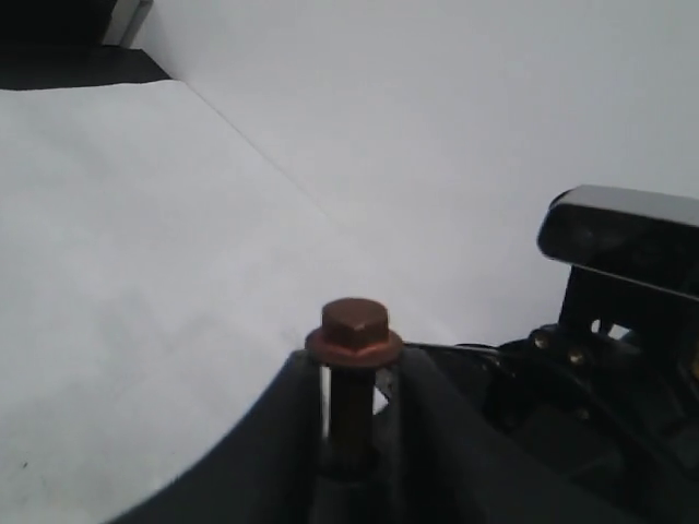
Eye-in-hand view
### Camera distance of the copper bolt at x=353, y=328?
Roughly 10.7cm.

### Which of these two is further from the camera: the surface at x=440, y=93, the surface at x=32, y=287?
The surface at x=440, y=93.

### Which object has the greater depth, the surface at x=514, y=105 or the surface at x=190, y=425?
The surface at x=514, y=105.

